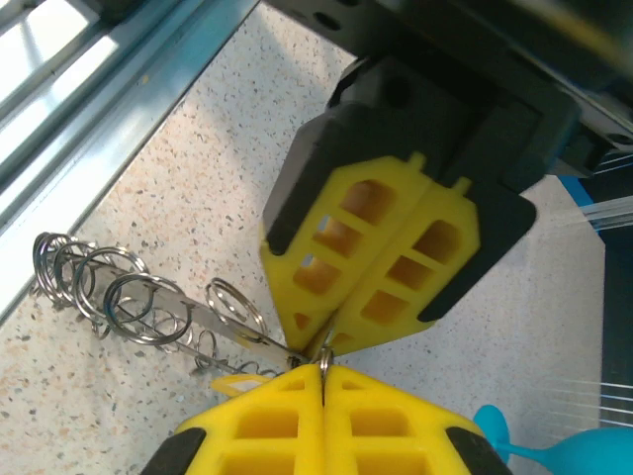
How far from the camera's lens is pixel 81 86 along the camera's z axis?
0.222 metres

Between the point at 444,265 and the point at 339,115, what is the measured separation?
0.043 meters

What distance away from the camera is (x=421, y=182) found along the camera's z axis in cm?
8.2

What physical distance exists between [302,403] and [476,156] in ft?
0.196

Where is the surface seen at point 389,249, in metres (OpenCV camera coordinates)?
(0.017, 0.002, 0.091)

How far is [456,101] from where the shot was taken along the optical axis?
0.078 meters

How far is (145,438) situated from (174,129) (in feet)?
0.609

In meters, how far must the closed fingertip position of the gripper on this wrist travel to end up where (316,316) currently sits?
0.017

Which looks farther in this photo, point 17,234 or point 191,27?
point 191,27

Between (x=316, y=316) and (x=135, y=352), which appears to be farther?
(x=135, y=352)

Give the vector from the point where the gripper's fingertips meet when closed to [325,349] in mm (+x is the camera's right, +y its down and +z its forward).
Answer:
(1, -6, 9)

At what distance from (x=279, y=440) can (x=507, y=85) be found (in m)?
0.076

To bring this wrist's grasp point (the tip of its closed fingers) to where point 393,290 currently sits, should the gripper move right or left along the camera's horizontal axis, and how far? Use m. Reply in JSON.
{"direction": "right", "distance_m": 0.017}

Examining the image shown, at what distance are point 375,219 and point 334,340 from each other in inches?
1.50

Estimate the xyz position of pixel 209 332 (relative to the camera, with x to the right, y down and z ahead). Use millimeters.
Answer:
(-68, 57, 242)

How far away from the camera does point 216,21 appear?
0.293 meters

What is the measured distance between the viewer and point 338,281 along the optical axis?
95mm

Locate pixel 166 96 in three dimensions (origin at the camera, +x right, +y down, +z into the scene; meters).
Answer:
(-0.100, -0.096, 0.255)

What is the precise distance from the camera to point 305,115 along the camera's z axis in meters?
0.320

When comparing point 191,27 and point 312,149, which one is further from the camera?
point 191,27

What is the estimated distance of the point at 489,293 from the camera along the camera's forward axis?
44.5cm

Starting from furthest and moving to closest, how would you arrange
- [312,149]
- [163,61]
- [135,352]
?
[163,61], [135,352], [312,149]

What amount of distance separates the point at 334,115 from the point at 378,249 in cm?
3.2

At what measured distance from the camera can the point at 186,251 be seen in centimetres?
24.2

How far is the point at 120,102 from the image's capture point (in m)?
0.237

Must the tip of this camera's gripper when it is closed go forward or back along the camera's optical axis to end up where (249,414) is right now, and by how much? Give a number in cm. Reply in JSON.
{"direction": "back", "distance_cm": 2.2}

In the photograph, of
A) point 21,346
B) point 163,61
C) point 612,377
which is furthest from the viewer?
point 612,377
